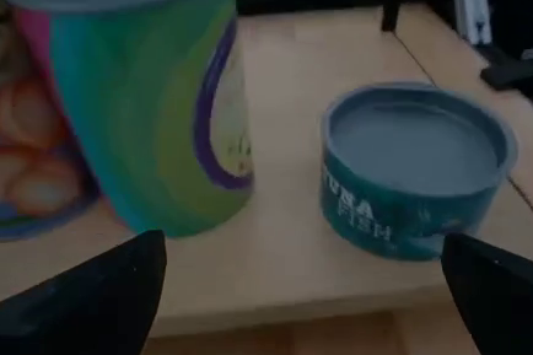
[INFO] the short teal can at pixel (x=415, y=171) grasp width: 6 centimetres
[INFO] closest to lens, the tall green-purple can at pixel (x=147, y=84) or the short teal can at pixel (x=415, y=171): the tall green-purple can
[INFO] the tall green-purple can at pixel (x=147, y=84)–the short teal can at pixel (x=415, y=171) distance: 9 centimetres
